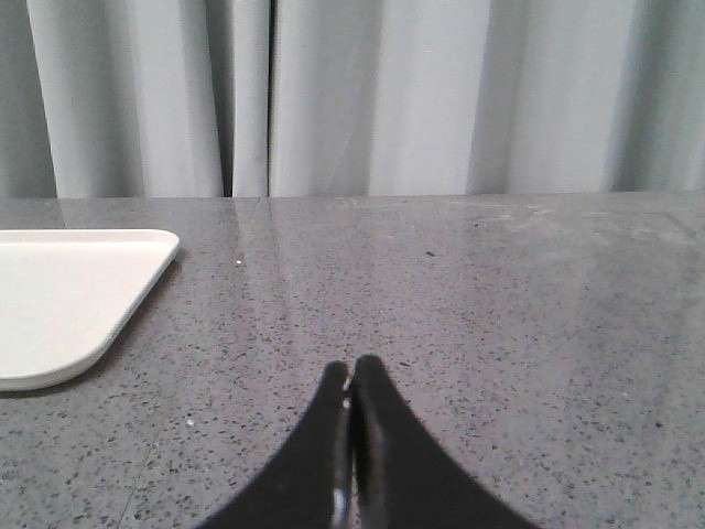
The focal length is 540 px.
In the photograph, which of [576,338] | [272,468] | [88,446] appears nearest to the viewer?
[272,468]

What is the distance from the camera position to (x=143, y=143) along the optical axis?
2.043 feet

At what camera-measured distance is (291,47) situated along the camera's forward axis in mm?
569

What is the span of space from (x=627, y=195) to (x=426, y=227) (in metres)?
0.28

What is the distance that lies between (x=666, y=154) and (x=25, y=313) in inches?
26.49

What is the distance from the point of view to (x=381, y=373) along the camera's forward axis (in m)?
0.10

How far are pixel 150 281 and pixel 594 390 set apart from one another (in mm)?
284

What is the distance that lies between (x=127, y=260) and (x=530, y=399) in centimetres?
32.1

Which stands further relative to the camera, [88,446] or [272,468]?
[88,446]

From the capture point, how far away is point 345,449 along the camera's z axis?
0.08 meters

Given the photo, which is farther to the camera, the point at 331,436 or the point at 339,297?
the point at 339,297

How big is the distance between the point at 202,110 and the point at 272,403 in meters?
0.42

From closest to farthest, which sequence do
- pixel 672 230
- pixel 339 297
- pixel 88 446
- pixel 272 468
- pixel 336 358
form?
pixel 272 468 < pixel 88 446 < pixel 336 358 < pixel 339 297 < pixel 672 230

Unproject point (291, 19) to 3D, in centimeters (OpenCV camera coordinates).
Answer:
(-5.9, -23.8, 55.9)

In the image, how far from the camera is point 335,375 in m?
0.10

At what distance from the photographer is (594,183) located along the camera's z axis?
648 millimetres

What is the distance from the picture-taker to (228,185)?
642 mm

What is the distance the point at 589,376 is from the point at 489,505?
25.8 cm

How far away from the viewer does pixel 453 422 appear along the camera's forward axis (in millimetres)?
257

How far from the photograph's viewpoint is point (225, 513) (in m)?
0.06

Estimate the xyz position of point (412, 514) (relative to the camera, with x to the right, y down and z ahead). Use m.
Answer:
(0.007, 0.030, 0.062)

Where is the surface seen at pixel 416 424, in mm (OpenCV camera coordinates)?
(11, 27, 85)

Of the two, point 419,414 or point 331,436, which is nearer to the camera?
point 331,436
